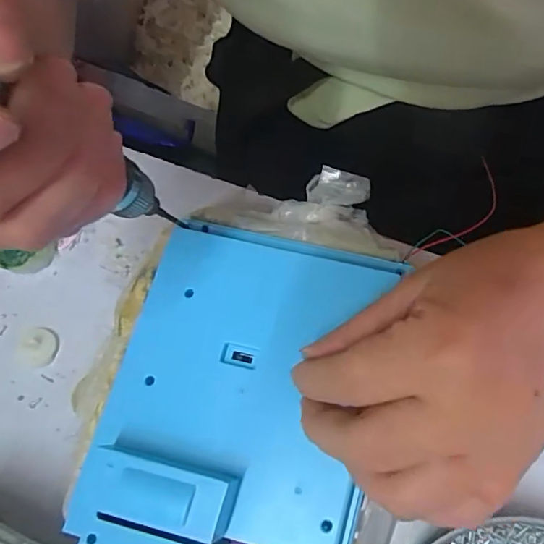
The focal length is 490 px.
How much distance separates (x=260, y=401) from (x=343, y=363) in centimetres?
7.0

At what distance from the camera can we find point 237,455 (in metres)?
0.223

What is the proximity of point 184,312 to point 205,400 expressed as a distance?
0.144ft

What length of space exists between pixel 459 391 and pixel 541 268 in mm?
63

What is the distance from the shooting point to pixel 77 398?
0.267m

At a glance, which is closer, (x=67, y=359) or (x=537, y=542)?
(x=537, y=542)

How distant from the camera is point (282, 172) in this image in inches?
15.29

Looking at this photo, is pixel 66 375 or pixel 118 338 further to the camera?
pixel 66 375

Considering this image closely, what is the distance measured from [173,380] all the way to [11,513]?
0.470 feet

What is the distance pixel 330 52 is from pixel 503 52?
86 millimetres

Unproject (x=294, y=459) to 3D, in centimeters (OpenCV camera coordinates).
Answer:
(1.1, 8.3, 21.7)

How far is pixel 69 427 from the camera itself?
12.19 inches

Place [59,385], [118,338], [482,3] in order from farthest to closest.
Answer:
1. [59,385]
2. [118,338]
3. [482,3]

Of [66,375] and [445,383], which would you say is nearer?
[445,383]

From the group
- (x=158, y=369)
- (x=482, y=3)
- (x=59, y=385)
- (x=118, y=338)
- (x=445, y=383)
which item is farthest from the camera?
(x=59, y=385)

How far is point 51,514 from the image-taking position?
298mm

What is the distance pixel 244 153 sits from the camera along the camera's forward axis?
41.8cm

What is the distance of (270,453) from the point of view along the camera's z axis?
22.0 centimetres

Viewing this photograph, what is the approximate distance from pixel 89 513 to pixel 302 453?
0.095 metres

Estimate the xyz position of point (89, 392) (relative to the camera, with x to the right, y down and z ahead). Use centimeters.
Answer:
(-8.8, 6.1, 26.7)

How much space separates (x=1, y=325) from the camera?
337mm

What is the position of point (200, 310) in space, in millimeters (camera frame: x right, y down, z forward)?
(-32, 19, 249)

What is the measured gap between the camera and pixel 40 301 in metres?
0.335
